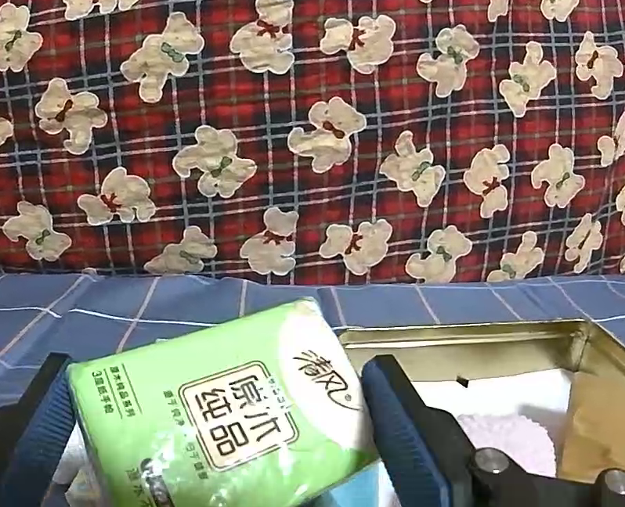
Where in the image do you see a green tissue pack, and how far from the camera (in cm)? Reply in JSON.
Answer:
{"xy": [222, 432], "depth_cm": 9.8}

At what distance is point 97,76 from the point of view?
1.266ft

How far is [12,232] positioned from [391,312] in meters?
0.392

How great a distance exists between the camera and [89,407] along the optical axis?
92 millimetres

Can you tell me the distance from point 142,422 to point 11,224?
436mm

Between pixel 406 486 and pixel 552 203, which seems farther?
pixel 552 203

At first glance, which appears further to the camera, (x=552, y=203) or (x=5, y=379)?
(x=552, y=203)

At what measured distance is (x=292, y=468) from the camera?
10.0 centimetres

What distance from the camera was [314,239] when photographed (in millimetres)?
492

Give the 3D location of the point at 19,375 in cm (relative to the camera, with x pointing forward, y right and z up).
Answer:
(28.4, -20.0, -8.9)

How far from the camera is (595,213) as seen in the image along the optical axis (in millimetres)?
522

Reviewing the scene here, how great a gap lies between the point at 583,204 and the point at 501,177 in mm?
125

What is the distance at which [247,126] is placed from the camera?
431 mm

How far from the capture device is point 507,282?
1.715 ft

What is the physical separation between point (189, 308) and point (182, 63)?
8.75 inches

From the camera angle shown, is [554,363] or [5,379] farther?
[554,363]

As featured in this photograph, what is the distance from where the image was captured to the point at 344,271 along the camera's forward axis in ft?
1.674

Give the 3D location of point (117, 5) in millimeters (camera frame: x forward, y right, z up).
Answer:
(365, -167, 225)
